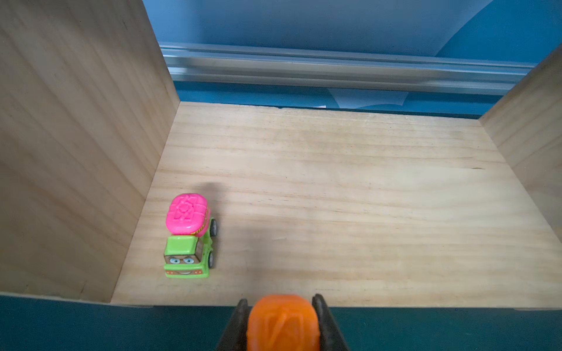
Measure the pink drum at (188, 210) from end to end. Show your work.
Physical size ≈ 2.7 cm
Opposite edges: (186, 235), (190, 193)
Size in pixels = √((190 - 186)² + (235 - 193)²) = 42 px
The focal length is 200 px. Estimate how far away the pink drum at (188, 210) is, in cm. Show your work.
Depth = focal length · physical size / size in pixels = 200 · 2.7 / 42 = 12.9 cm
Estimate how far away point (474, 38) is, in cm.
27.2
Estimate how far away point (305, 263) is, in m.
0.155
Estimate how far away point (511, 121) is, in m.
0.212
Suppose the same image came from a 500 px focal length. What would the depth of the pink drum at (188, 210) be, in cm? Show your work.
Depth = focal length · physical size / size in pixels = 500 · 2.7 / 42 = 32.1 cm
